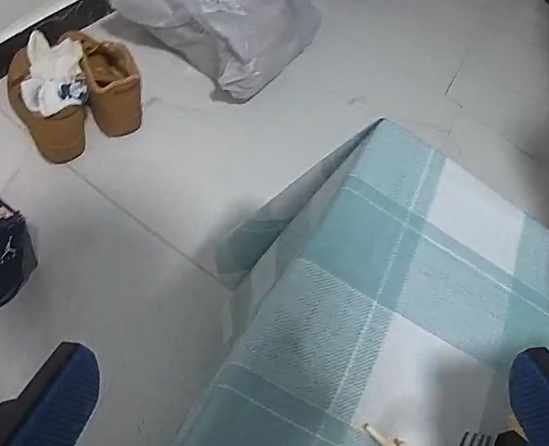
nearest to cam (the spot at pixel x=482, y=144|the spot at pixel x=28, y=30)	the spot at pixel x=28, y=30
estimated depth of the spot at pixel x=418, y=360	24.5 centimetres
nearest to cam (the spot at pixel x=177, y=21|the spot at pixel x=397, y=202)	the spot at pixel x=397, y=202
